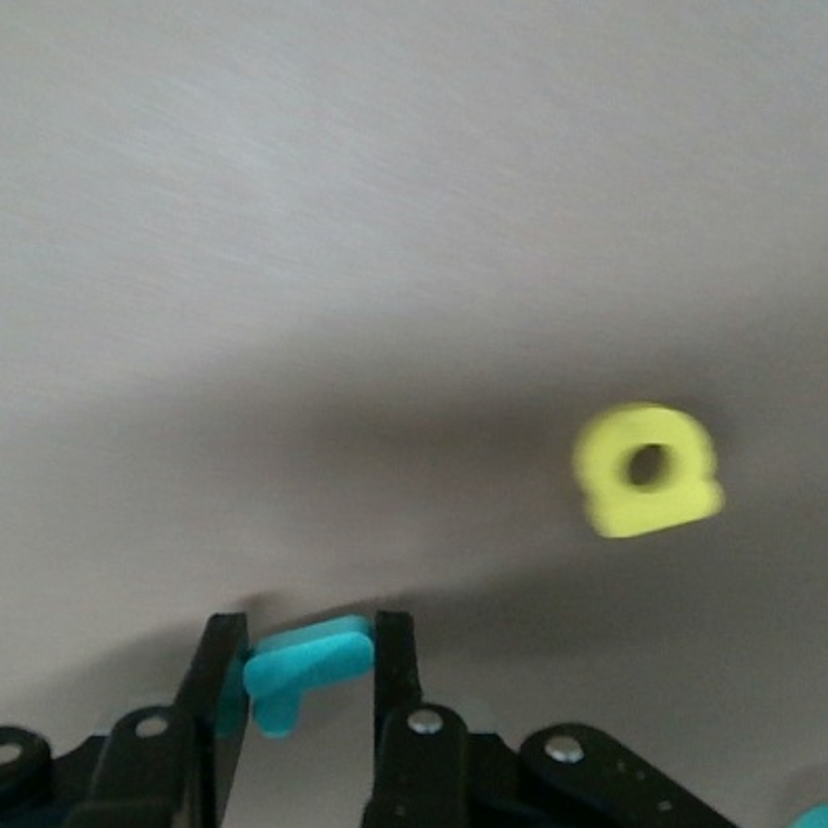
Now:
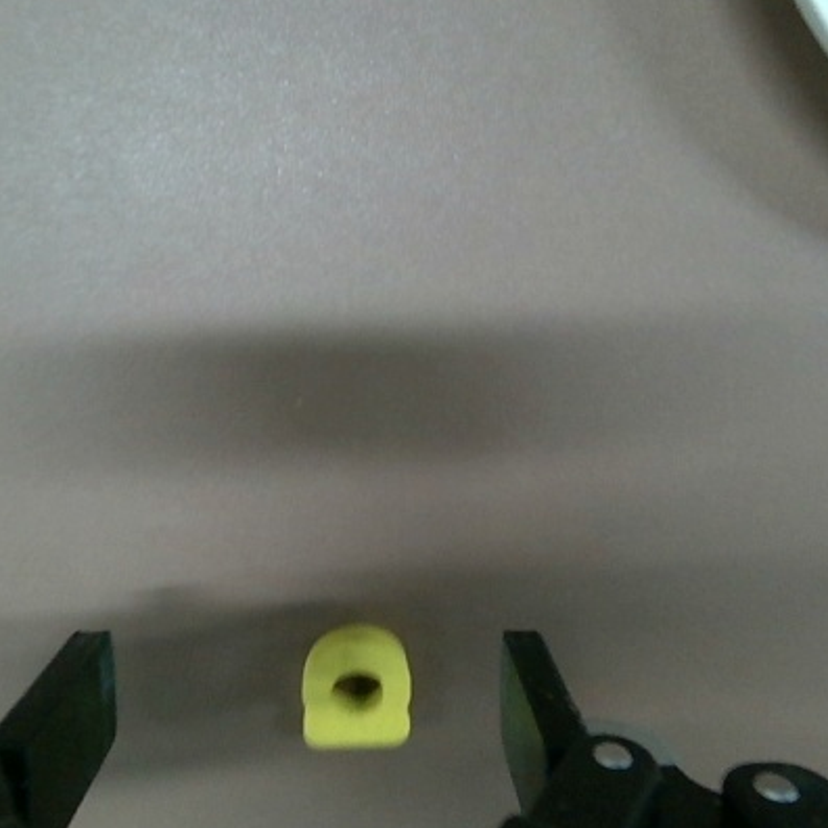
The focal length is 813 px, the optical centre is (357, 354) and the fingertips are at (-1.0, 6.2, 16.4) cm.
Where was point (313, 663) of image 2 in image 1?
[584, 447]
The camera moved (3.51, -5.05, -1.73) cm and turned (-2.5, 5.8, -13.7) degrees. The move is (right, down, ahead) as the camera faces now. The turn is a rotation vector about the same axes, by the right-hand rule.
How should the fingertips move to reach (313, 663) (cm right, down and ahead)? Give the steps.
Same point in image 1: (584, 447)
Lens distortion: small
Corrected for the turn = (584, 447) rotated by (2.5, -5.8, 13.7) degrees = (474, 450)
Disparity in y = 450 - 663 = -213 px
Pixels from centre = 450 - 354 = 96 px
Depth = (focal length * move down - pixels from centre * move ahead) / disparity = (813 * (-5.05) - 96 * (-1.73)) / (-213) = (-4105.65 - (-166.08)) / (-213) = -3939.57 / (-213) = 18.5 cm
Right of the camera = (x - centre x) * depth / focal length = (313 - 357) * 18.5 / 813 = -1.0 cm
Down from the camera = (y - centre y) * depth / focal length = (663 - 354) * 18.5 / 813 = 7.0 cm
Offset = (right, down, depth) - fingertips = (-1.0, 7.0, 18.5) - (-1.0, 6.2, 16.4) = (0.0, 0.8, 2.1) cm
Between the fingers? no
